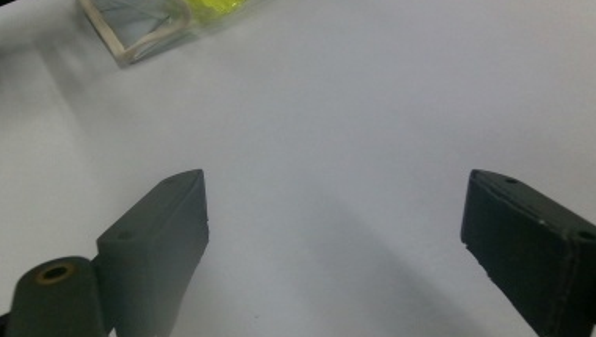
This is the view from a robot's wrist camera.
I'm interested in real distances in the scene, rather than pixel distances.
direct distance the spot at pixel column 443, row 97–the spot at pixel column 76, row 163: 9.1 inches.
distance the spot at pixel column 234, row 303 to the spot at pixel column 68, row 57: 11.6 inches.
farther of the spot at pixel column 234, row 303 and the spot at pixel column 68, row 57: The spot at pixel column 68, row 57.
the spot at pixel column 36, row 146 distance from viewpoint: 9.4 inches.
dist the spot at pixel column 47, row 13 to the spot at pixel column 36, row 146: 9.3 inches.
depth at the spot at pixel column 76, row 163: 8.7 inches.
